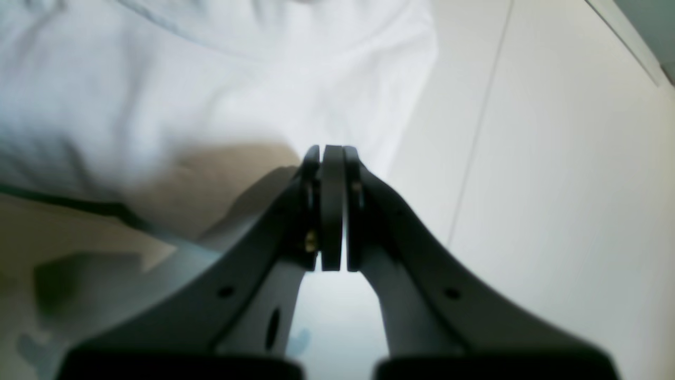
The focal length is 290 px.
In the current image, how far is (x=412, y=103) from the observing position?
0.770 feet

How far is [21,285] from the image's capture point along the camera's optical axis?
0.137 m

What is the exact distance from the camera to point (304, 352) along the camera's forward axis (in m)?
0.196

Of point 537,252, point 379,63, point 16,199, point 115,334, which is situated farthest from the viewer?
point 537,252

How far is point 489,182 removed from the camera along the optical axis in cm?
27.9

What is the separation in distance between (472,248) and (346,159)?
211 mm

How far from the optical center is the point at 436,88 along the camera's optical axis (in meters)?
0.254

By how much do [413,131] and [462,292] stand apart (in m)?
0.201

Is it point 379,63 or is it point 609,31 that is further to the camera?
point 609,31

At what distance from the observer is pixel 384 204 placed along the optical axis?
8.5 cm

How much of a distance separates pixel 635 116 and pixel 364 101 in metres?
0.472

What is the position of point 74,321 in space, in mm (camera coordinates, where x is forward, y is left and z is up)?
(145, 135, -67)

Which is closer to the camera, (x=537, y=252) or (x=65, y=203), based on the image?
(x=65, y=203)

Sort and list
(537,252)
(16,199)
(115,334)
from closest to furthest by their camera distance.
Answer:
1. (115,334)
2. (16,199)
3. (537,252)

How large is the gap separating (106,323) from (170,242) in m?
0.051

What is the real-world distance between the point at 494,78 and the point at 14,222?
0.369m

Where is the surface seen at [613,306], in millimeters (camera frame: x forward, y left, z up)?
(375, -361, -153)

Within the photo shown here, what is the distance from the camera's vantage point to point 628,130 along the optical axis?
41.1 centimetres

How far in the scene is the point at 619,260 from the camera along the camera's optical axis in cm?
38.6

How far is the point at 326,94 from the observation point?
203 mm

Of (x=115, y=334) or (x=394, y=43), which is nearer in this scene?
(x=115, y=334)

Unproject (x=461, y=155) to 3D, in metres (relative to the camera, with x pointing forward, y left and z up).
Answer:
(0.264, -0.112, 0.032)

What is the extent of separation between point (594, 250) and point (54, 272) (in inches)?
20.21
